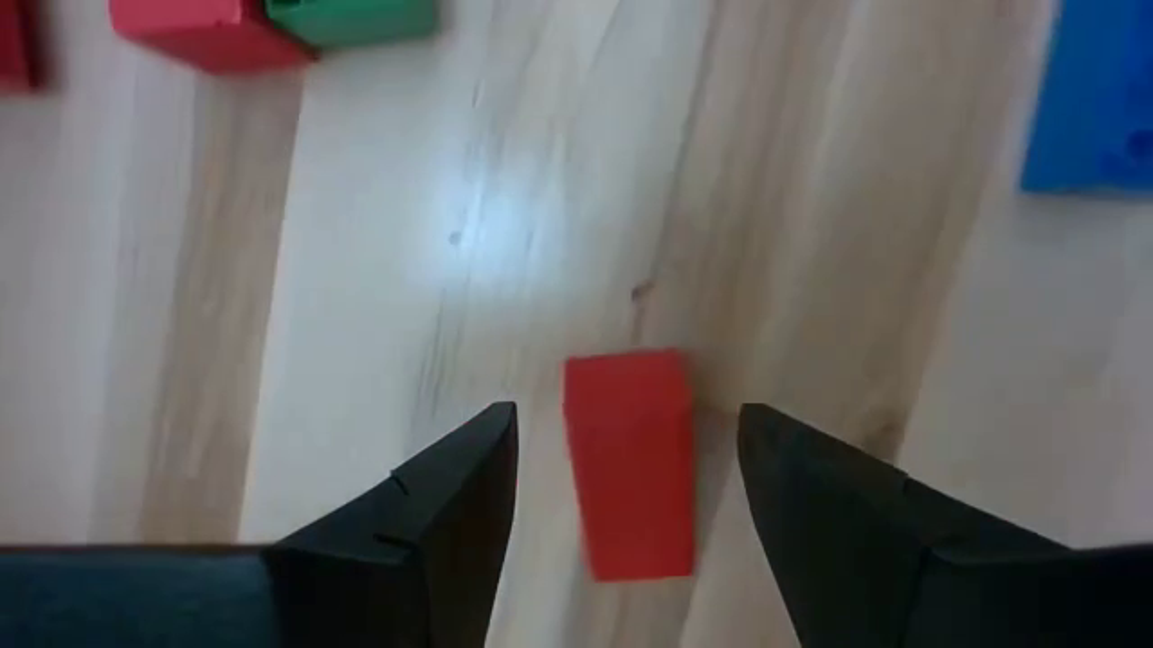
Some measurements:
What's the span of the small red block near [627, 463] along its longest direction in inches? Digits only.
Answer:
2.4
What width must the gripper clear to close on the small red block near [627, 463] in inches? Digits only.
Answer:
1.1
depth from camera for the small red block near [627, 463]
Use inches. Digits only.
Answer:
5.5
